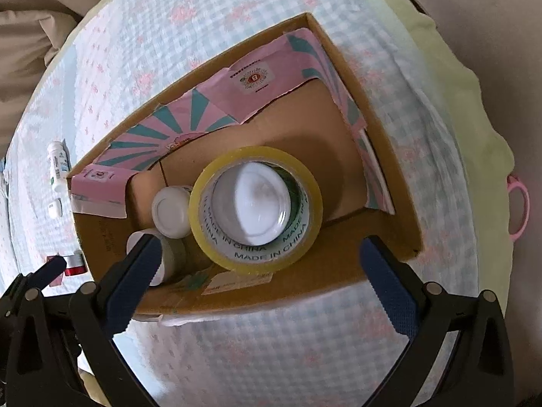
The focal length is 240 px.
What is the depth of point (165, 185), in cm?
27.1
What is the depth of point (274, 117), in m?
0.225
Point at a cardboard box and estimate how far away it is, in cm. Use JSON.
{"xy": [302, 123], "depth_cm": 21.6}
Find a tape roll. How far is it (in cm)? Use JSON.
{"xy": [270, 257], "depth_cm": 16.2}
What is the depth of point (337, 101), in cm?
18.5
